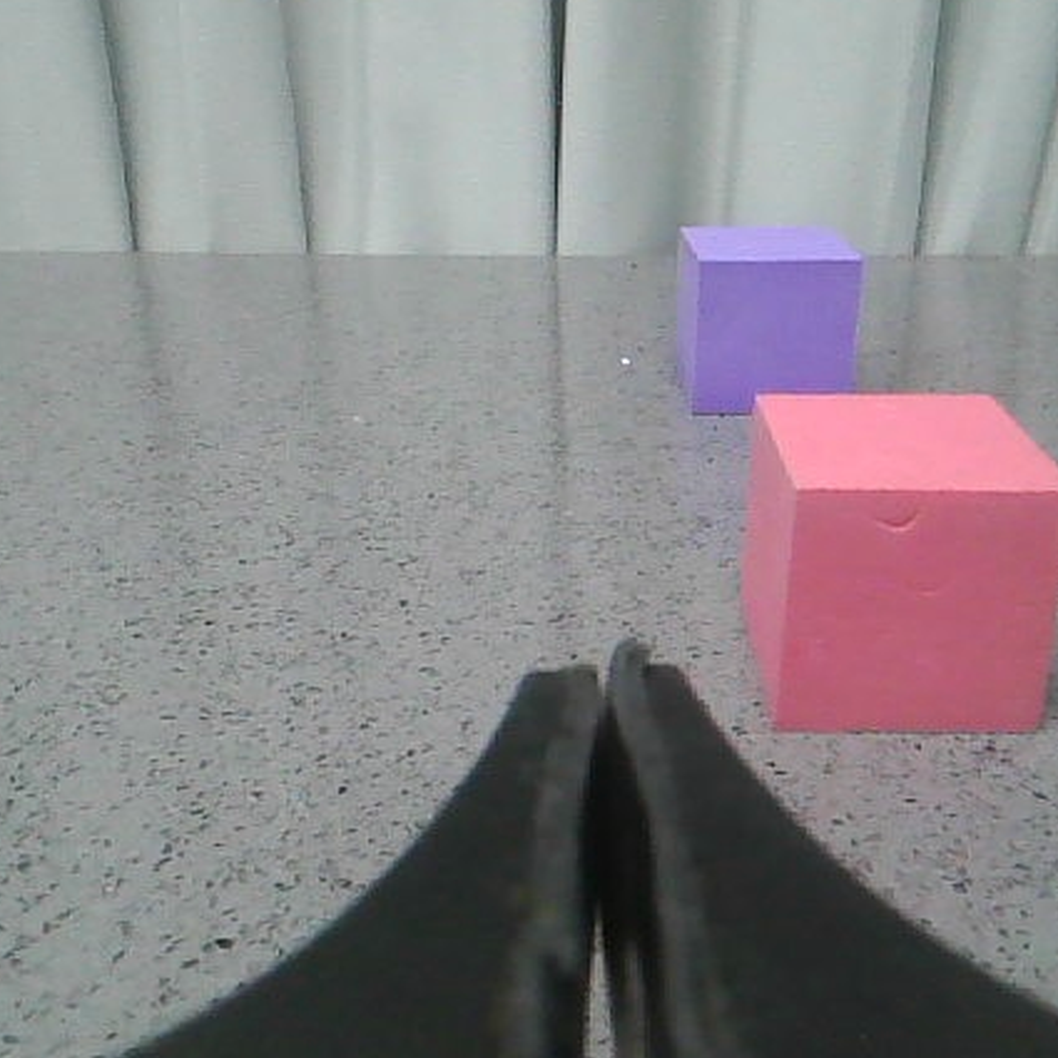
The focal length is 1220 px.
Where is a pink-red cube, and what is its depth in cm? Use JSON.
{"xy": [909, 519], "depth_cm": 25.7}
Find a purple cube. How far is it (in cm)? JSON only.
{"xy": [772, 294], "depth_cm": 44.7}
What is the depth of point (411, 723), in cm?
27.8
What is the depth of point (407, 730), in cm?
27.5
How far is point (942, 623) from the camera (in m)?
0.27
